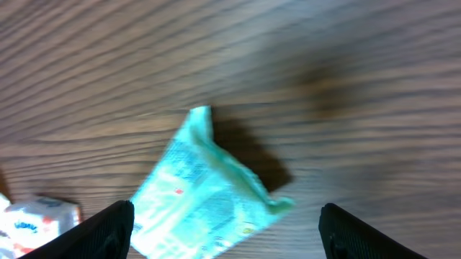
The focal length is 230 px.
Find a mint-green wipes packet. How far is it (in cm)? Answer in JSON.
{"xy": [202, 201], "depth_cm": 13.7}
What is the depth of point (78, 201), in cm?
19.9
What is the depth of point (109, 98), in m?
0.161
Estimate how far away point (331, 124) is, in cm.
13.0
